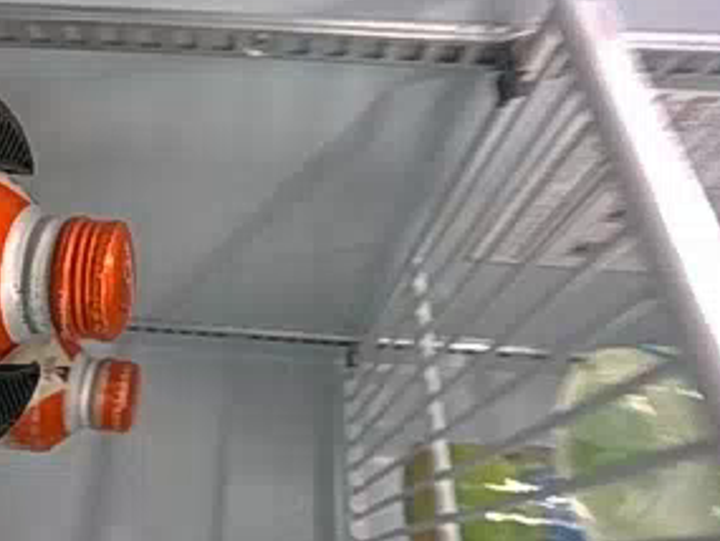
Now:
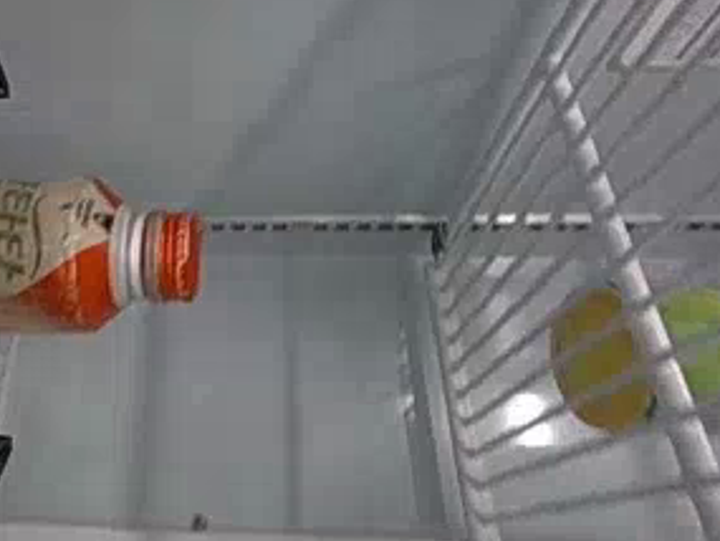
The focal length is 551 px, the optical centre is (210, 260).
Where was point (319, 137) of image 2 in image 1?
[249, 283]
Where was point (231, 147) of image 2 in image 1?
[178, 284]
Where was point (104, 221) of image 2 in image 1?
[63, 372]
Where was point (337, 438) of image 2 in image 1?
[256, 524]
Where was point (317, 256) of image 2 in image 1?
[254, 360]
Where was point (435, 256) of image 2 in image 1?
[349, 370]
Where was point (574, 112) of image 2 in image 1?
[423, 308]
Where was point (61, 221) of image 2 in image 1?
hidden
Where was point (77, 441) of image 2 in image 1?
[36, 513]
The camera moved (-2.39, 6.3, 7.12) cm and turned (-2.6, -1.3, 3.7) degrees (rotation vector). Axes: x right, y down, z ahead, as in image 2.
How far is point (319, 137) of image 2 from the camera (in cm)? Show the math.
In image 1: (249, 283)
Lens distortion: small
Without the rotation = (249, 283) rotated by (2.6, 1.3, -3.7) degrees = (262, 255)
Parallax in y = 255 - 137 = 118 px
Pixels from centre = 255 - 260 = -5 px
Depth = (focal length × move down - pixels from centre × move ahead) / parallax = (551 × 6.3 - (-5) × 7.12) / 118 = (3471.3 - (-35.6)) / 118 = 3506.9 / 118 = 29.7 cm
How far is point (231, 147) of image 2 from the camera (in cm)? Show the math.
In image 1: (178, 284)
Lens distortion: small
Without the rotation = (178, 284) rotated by (2.6, 1.3, -3.7) degrees = (191, 261)
Parallax in y = 261 - 147 = 114 px
Pixels from centre = 261 - 260 = 1 px
Depth = (focal length × move down - pixels from centre × move ahead) / parallax = (551 × 6.3 - 1 × 7.12) / 114 = (3471.3 - 7.12) / 114 = 3464.18 / 114 = 30.4 cm
